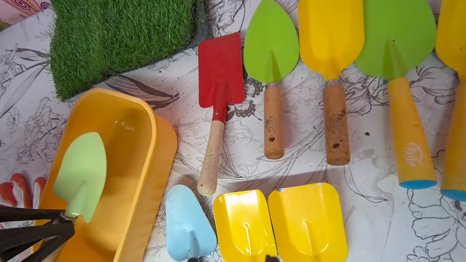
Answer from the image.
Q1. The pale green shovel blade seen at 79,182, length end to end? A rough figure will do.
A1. 10 cm

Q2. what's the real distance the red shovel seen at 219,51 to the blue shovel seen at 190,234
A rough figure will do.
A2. 23 cm

